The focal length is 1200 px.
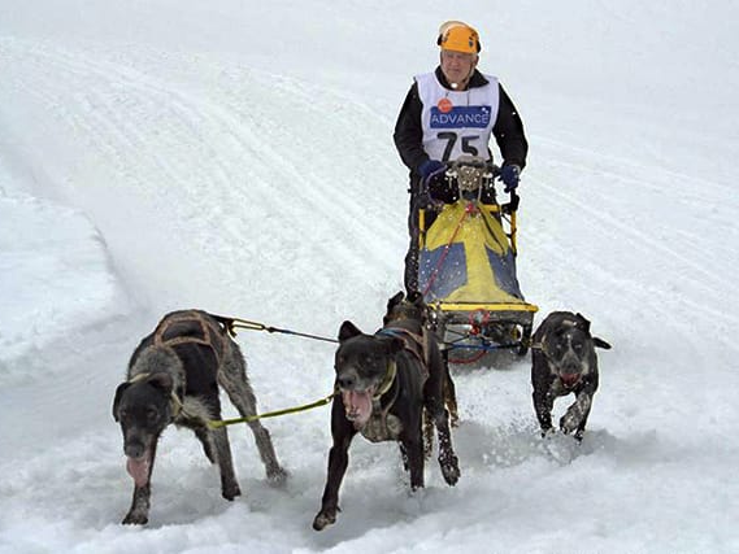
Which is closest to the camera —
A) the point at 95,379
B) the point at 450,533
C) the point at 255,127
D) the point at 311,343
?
the point at 450,533

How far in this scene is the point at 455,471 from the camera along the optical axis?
5.29m

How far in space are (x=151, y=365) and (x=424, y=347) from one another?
48.9 inches

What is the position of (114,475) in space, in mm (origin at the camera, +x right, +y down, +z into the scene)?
(-1152, 900, 5439)

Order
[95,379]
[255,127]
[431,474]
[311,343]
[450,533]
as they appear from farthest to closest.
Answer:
1. [255,127]
2. [311,343]
3. [95,379]
4. [431,474]
5. [450,533]

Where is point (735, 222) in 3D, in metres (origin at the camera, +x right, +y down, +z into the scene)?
(3.44, -0.51, 11.31)

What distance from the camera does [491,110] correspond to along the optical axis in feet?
24.5

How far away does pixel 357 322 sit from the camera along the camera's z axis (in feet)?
27.7

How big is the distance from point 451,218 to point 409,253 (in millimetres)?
499

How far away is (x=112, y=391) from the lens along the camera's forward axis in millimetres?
6497

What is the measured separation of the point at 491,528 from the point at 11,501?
196 cm

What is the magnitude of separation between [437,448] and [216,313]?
309 centimetres

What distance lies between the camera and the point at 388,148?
46.3 feet

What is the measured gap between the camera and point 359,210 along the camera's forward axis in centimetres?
1152

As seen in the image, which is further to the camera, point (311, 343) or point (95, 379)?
point (311, 343)

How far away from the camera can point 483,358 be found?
23.9 feet

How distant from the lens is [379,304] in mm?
8836

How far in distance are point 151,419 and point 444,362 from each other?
7.04 feet

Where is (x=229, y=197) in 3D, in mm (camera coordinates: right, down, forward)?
(-1397, -789, 11977)

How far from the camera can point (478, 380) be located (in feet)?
23.0

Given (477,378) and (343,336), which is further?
(477,378)

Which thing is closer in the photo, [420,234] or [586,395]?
[586,395]

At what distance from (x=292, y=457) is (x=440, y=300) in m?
1.47
